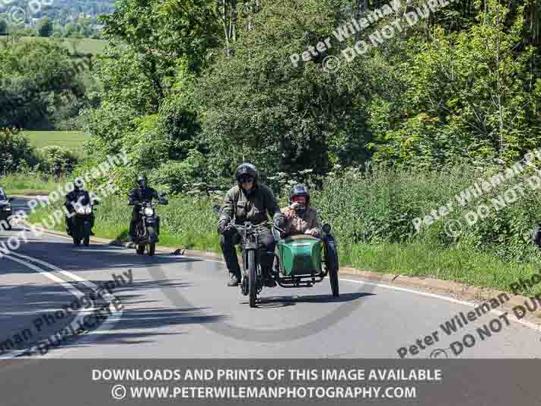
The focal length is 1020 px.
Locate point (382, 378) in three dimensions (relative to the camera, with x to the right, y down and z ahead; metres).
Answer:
(0.95, 1.49, 8.67)

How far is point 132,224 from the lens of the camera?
87.4ft

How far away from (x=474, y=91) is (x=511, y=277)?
22950mm

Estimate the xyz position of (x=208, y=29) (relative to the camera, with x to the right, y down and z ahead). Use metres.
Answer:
(-3.20, -9.01, 53.02)

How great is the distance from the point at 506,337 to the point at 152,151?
3964 cm

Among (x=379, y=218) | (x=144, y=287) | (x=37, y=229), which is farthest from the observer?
(x=37, y=229)

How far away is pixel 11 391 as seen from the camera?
8423 mm

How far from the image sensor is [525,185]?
18.8m

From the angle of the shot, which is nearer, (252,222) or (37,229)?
(252,222)

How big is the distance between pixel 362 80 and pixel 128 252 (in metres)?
11.0

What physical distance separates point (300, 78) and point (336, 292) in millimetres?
20214

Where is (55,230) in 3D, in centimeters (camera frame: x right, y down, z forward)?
(-940, 120, 4472)

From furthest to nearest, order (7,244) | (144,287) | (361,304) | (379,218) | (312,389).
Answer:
(7,244) > (379,218) > (144,287) > (361,304) > (312,389)

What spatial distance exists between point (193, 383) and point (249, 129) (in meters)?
27.3

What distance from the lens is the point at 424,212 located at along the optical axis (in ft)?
71.2

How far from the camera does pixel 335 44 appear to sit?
35289 mm

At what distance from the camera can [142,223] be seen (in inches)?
1040

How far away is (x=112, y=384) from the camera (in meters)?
8.52

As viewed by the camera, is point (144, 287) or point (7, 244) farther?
point (7, 244)

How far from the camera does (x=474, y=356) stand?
9.82 meters

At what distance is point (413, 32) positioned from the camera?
47.0 m

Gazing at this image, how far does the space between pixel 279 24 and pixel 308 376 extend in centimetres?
2701

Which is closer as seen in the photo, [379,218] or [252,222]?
[252,222]
